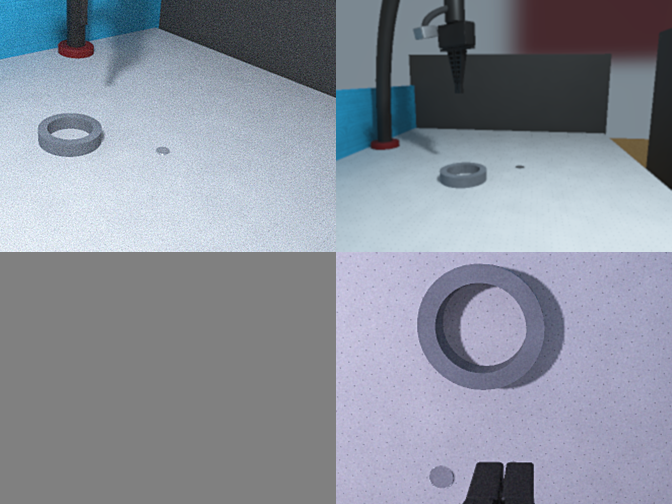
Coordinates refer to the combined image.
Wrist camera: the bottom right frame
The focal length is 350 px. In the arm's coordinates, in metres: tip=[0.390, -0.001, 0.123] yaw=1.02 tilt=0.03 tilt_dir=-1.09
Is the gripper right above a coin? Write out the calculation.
Coin: at (441, 477)
Spot straight below the gripper: (524, 357)
Gap right in the image ≈ -0.084 m
Gap up in the image ≈ -0.129 m
Image right, in the arm's axes = (cos(yaw), sin(yaw)) = (cos(1.02), sin(1.02)) = (0.523, 0.852)
Image up, in the arm's axes = (-sin(yaw), cos(yaw)) = (-0.852, 0.523)
Move = gap right × image right + gap up × image up = -0.084 × (0.523, 0.852) + (-0.129) × (-0.852, 0.523) = (0.066, -0.139) m
Goal = tip + move = (0.390, -0.001) + (0.066, -0.139) = (0.456, -0.140) m
Length of the move = √(0.066² + (-0.139)²) = 0.154 m
Lined up (within 0.02 m)? 0.154 ≥ 0.02, so no
